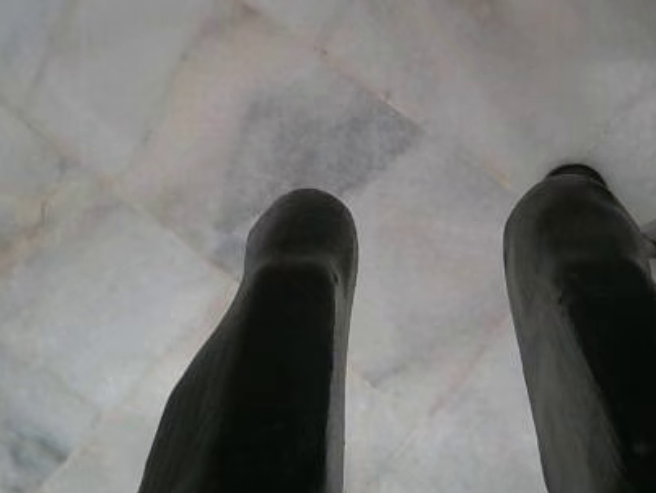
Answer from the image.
the depth at pixel x=448, y=39? Roughly is fine. Don't use digits. -> fifty-seven centimetres
Looking at this photo, what's the depth of pixel x=329, y=204? Roughly is fine. Don't use digits. -> ten centimetres
What depth would a depth sensor at the camera report for pixel x=394, y=108? Roughly is fine. Don't use digits. -> fifty-nine centimetres
camera to pixel x=417, y=469 distance pls
Roughly is fine. Don't use digits. -> sixty-four centimetres
How far is pixel x=285, y=124 from me, looking through this camera? Roughly is fine. Don't use digits. -> sixty-one centimetres
